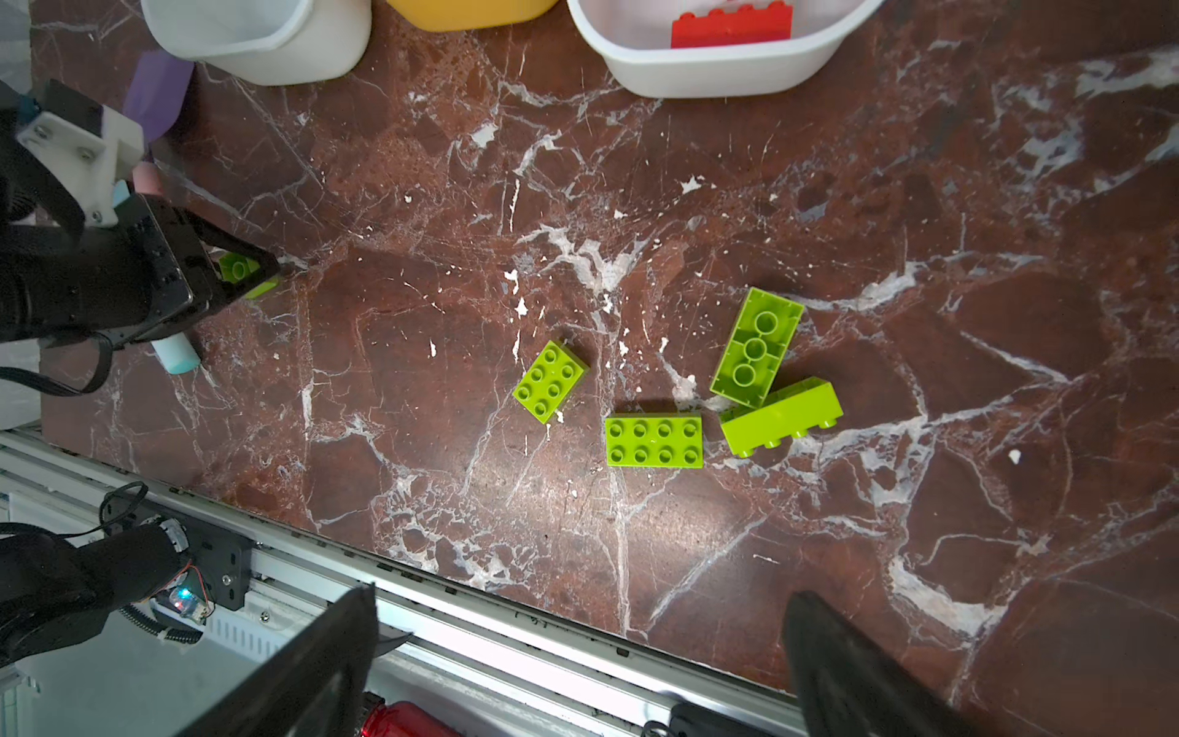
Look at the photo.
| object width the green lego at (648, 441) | 3.3 cm |
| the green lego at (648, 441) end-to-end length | 6.3 cm |
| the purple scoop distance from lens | 37.3 cm |
